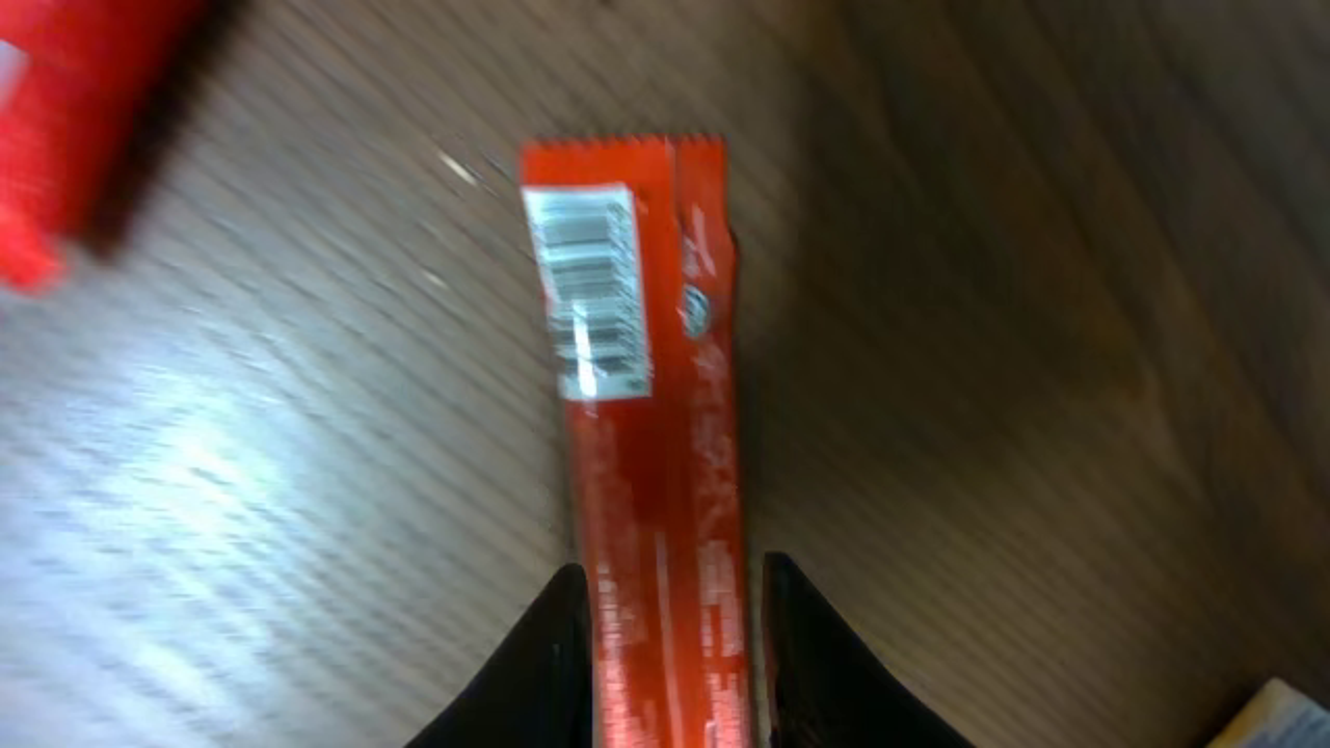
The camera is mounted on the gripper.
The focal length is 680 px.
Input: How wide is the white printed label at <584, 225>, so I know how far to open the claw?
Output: The physical width of the white printed label at <584, 225> comes out to 14 mm.
